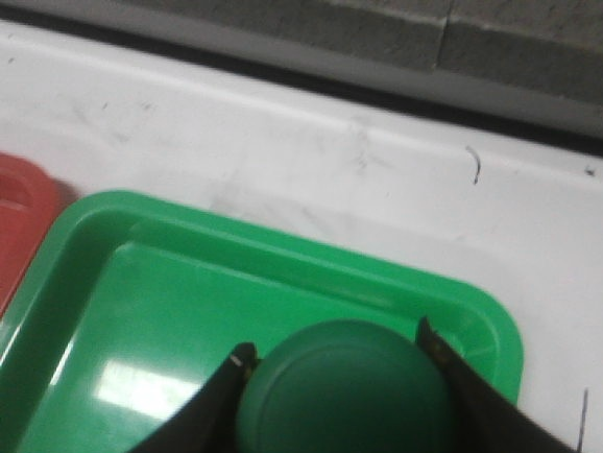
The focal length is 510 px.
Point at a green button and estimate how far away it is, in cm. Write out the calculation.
Pixel: (344, 420)
Edge pixels: (239, 410), (449, 410)
Size in the image = 449 - 239 = 210 px
Real size: about 3.5 cm
Distance from the camera = focal length * real size / size in the image = 510 * 3.5 / 210 = 8.5 cm
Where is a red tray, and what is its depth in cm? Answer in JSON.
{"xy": [28, 193], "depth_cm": 29.6}
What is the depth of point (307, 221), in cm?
31.4
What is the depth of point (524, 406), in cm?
27.6
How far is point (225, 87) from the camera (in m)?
0.352
